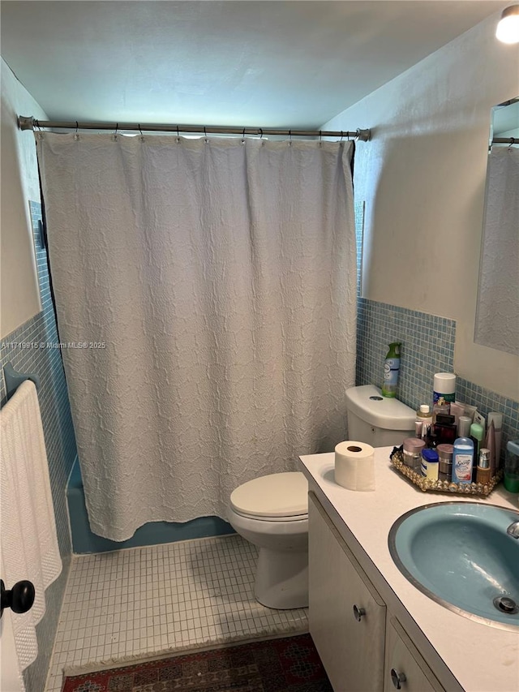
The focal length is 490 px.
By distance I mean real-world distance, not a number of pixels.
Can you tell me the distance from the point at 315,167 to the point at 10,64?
4.08ft

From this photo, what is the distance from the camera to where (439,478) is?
4.60 ft

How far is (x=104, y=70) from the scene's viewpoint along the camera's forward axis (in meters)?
1.76

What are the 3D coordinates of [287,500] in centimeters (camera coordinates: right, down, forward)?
(11, 62, 197)

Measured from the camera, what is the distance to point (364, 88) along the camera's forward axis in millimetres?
2057

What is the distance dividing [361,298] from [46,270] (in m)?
1.53

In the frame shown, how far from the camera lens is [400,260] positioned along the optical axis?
201cm

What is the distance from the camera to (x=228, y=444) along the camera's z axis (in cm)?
236

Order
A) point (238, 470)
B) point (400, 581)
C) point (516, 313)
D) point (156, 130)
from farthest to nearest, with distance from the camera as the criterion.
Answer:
point (238, 470)
point (156, 130)
point (516, 313)
point (400, 581)

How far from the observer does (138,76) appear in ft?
5.98

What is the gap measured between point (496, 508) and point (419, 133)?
134 cm

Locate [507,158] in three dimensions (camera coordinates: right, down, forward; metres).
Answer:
(0.70, -0.53, 1.37)

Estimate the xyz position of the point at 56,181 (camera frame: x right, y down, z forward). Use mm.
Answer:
(-825, -668, 1983)

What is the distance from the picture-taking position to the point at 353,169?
7.52 ft

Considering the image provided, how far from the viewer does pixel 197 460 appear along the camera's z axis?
7.76 feet

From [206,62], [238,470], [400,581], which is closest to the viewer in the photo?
[400,581]

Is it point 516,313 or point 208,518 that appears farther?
point 208,518

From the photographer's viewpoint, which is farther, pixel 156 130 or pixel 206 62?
pixel 156 130

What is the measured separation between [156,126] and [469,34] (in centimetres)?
124

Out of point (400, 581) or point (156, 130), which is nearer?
point (400, 581)

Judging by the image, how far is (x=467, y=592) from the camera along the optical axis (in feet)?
3.66

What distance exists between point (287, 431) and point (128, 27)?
5.85 ft

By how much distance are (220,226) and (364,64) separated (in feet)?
2.75
